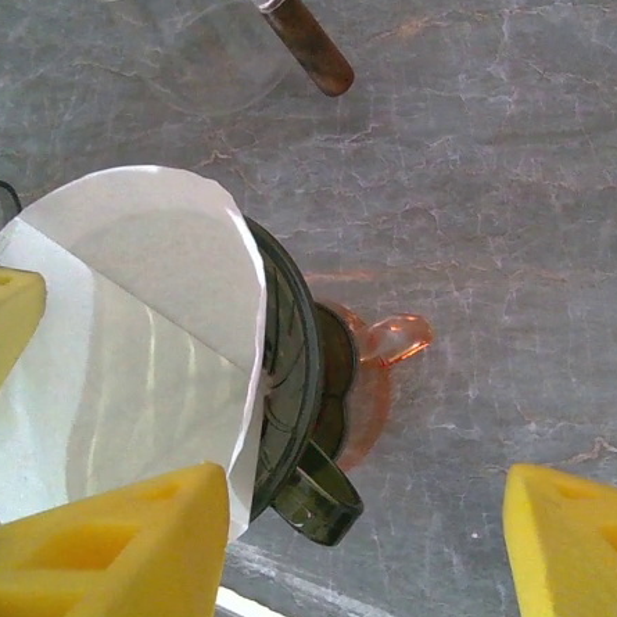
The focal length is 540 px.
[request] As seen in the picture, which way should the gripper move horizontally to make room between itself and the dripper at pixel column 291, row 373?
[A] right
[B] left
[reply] [A]
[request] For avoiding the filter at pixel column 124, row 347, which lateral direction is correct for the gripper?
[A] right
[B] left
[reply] [A]
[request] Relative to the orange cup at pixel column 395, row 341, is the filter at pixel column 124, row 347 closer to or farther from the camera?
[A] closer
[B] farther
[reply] [A]
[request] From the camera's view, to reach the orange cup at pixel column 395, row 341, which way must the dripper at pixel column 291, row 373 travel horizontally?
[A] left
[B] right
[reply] [B]
